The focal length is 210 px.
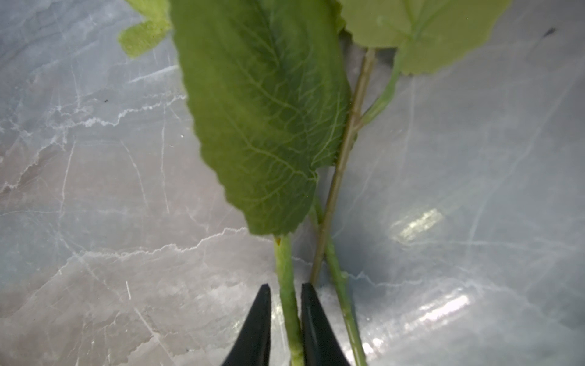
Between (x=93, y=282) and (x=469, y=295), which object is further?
(x=93, y=282)

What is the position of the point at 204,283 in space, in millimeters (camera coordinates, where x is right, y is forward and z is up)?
(-48, 121, -59)

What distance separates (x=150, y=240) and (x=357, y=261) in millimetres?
124

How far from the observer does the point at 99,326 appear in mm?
149

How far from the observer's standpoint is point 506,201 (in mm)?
80

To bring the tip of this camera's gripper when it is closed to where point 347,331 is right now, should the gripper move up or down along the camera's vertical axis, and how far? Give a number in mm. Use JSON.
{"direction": "down", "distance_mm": 19}

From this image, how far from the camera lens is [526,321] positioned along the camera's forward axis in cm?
8.0

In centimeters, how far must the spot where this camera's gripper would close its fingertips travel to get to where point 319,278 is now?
2.0

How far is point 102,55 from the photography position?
0.135m

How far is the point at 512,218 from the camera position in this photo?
0.261 ft

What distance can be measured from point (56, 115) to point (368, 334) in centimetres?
24.2

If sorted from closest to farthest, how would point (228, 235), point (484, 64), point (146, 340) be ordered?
1. point (484, 64)
2. point (228, 235)
3. point (146, 340)

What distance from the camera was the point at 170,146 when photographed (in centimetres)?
12.3

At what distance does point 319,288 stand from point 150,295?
112mm

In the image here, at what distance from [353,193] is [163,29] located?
133mm

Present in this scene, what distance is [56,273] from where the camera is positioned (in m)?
0.160

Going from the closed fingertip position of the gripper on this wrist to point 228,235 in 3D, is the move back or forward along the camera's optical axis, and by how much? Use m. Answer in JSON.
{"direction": "forward", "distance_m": 0.020}

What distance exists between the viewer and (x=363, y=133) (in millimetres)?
93

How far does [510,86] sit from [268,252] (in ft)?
0.397

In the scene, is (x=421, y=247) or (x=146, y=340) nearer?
(x=421, y=247)

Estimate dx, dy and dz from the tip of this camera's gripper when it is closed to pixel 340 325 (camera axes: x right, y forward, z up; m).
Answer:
(0.028, 0.006, -0.017)

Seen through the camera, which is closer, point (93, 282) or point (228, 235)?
point (228, 235)

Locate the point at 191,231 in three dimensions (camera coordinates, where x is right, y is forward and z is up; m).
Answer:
(-0.056, 0.122, -0.030)

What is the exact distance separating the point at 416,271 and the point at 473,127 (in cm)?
6.0

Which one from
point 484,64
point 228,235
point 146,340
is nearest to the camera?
point 484,64

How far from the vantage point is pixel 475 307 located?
84mm

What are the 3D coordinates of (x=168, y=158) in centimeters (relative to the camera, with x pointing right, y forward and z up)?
(-7.1, 12.4, 1.0)
